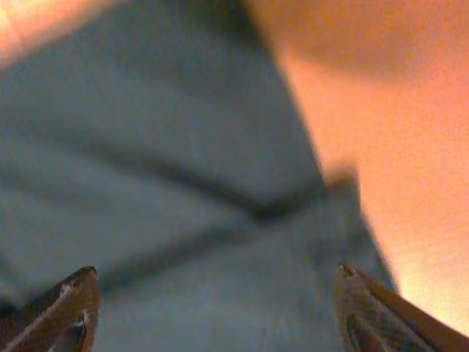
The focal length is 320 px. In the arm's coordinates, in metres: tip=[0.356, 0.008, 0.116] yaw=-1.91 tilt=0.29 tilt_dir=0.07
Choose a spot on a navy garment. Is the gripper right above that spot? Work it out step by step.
Navy garment: at (117, 160)
Spot straight below the gripper: (237, 194)
Gap right in the picture ≈ -0.086 m
Gap up in the picture ≈ 0.023 m
Picture right, in the arm's axes = (cos(yaw), sin(yaw)) = (cos(-1.91), sin(-1.91)) = (-0.333, -0.943)
Picture up, in the arm's axes = (-sin(yaw), cos(yaw)) = (0.943, -0.333)
Move = gap right × picture right + gap up × picture up = -0.086 × (-0.333, -0.943) + 0.023 × (0.943, -0.333) = (0.050, 0.073) m
Goal = tip + move = (0.356, 0.008) + (0.050, 0.073) = (0.406, 0.081) m
Distance to move = √(0.050² + 0.073²) = 0.088 m
Lined up (within 0.02 m)? 0.088 ≥ 0.02, so no
